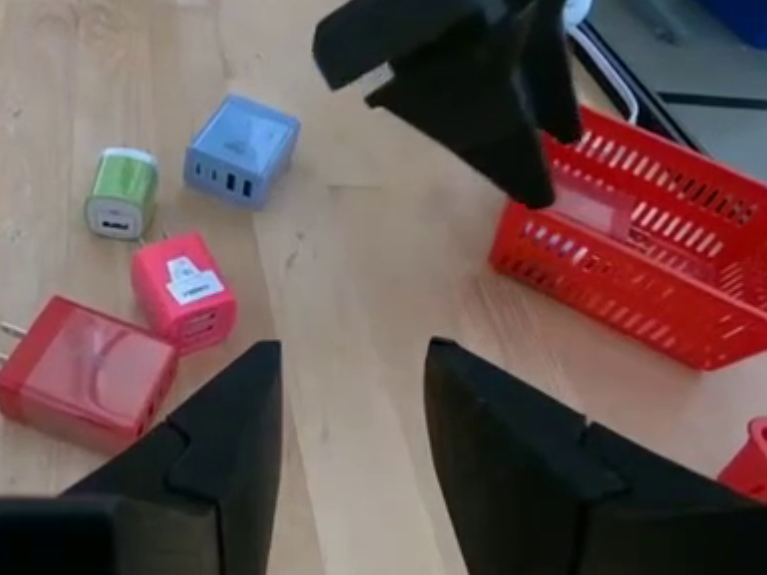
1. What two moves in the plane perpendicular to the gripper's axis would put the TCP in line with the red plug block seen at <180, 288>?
Left by 55 mm, down by 49 mm.
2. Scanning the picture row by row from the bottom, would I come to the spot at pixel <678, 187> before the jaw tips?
No.
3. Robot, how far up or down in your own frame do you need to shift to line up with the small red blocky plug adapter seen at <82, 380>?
Down by 69 mm.
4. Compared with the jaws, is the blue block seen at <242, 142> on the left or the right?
Left.
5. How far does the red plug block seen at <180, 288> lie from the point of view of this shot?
259 mm.
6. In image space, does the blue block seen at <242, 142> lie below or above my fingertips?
Above.
